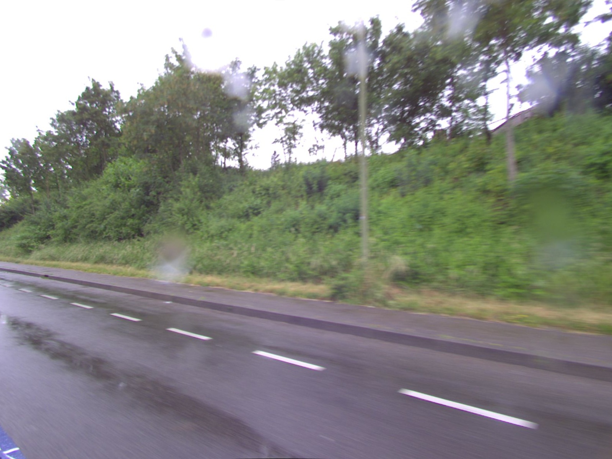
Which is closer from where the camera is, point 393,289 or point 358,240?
point 393,289

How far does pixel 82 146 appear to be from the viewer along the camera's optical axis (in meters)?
28.8

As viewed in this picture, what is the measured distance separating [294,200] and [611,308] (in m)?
10.1

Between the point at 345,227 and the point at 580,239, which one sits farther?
the point at 345,227

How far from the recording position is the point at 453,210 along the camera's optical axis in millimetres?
9290

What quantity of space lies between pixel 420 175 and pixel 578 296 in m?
5.84

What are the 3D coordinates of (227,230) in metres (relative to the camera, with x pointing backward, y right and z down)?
(-13.90, -2.91, 0.03)

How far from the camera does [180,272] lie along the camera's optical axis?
1227 centimetres

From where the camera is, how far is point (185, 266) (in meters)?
12.4

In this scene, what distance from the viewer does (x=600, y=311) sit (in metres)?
6.00

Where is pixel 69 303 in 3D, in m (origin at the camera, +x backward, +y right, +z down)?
(-20.88, -13.43, 4.06)

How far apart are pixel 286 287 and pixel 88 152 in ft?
89.5

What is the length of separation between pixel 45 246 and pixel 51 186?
23.3 metres

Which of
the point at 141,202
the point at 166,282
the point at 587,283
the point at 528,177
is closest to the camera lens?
the point at 587,283

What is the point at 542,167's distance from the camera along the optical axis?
395 inches

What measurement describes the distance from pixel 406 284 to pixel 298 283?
2.81 meters

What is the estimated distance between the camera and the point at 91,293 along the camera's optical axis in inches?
403

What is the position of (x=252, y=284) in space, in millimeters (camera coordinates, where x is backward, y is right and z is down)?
(-9800, -1403, 1382)

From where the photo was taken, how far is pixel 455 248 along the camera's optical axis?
26.6 feet

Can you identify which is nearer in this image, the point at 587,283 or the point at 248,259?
the point at 587,283

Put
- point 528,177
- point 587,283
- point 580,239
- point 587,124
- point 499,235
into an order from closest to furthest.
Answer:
point 587,283
point 580,239
point 499,235
point 528,177
point 587,124

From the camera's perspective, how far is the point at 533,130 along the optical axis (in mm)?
13133

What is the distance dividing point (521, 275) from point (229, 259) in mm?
7611
